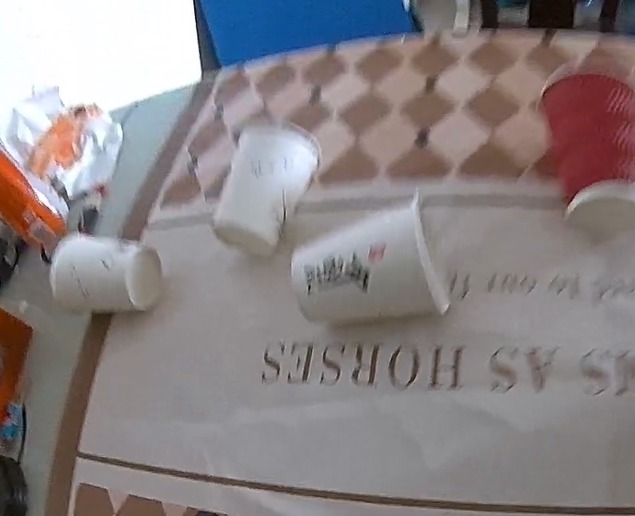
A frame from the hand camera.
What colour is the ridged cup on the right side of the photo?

Mostly red.

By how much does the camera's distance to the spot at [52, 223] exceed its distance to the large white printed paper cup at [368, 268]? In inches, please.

9.6 in

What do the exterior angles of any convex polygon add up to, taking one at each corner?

They always add up to 360 degrees.

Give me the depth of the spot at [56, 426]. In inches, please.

15.6 in

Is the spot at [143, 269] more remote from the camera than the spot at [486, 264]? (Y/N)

Y

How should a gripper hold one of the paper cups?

Gently, so it isn't crushed.

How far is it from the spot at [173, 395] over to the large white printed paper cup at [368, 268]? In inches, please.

7.4 in

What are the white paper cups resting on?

Most of them lie on a brown and cream printed covering on the table.

